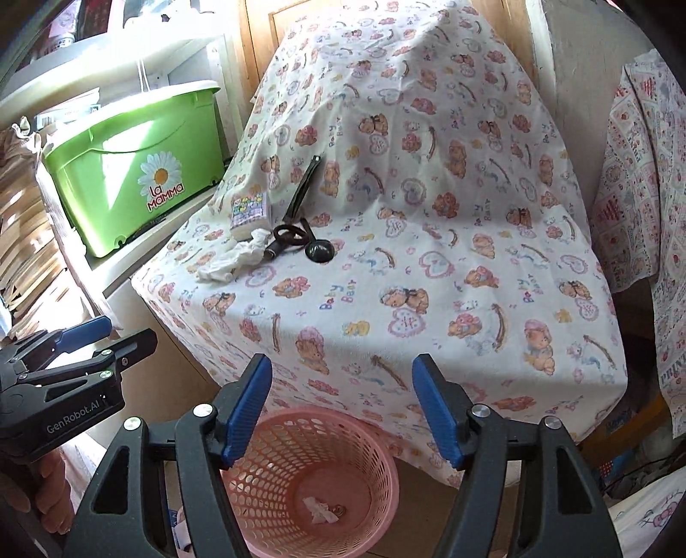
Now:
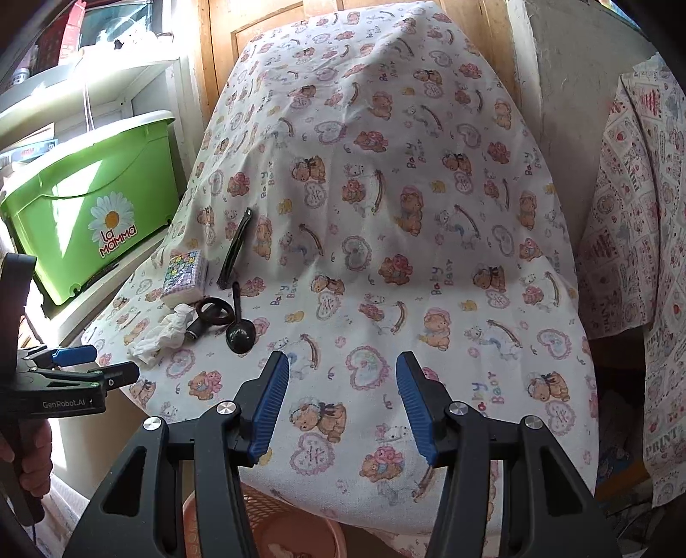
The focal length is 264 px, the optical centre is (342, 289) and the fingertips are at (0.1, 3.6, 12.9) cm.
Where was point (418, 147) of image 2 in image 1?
[459, 113]
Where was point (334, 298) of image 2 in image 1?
[401, 221]
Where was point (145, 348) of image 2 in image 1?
[222, 265]
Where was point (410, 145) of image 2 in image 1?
[453, 111]
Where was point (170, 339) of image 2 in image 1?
[250, 255]
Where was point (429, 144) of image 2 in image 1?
[467, 111]
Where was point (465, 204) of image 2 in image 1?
[497, 159]
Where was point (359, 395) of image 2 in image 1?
[435, 282]
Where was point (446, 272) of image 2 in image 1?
[485, 210]
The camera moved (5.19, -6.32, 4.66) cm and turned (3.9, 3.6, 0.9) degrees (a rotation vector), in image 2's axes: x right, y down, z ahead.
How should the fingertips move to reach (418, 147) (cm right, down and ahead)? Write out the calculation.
Match in image 1: (459, 113)
Lens distortion: too large to triangulate
Estimated depth ≈ 24.1 cm
Right of the camera ≈ 8.0 cm
Down from the camera ≈ -15.0 cm
Offset = (right, down, depth) - fingertips = (8.0, -15.0, 24.1) - (0.1, 3.6, 12.9) = (7.9, -18.6, 11.2) cm
Would the fingertips close on that exact spot? no
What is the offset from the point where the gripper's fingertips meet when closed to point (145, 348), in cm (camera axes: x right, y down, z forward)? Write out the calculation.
Match in image 1: (222, 265)
Lens distortion: too large to triangulate
Estimated depth ≈ 20.2 cm
Right of the camera ≈ -19.4 cm
Down from the camera ≈ 5.8 cm
Offset = (right, down, depth) - fingertips = (-19.4, 5.8, 20.2) - (0.1, 3.6, 12.9) = (-19.5, 2.2, 7.3) cm
Would the fingertips close on that exact spot? no
